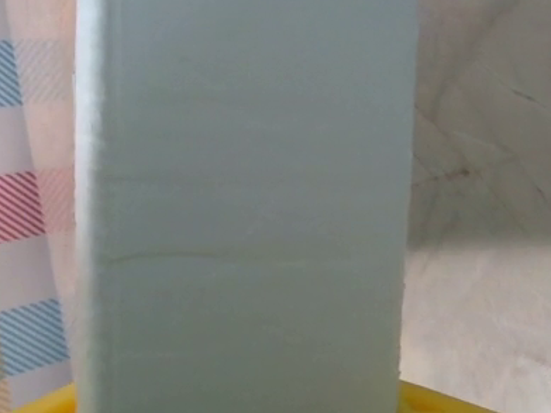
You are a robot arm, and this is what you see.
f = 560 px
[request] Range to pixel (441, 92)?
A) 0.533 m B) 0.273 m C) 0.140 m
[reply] C)
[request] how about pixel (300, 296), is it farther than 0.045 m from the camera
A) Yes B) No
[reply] A)
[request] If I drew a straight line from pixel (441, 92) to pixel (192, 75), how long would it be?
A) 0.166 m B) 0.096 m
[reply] B)
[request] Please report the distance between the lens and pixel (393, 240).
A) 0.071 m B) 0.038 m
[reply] A)
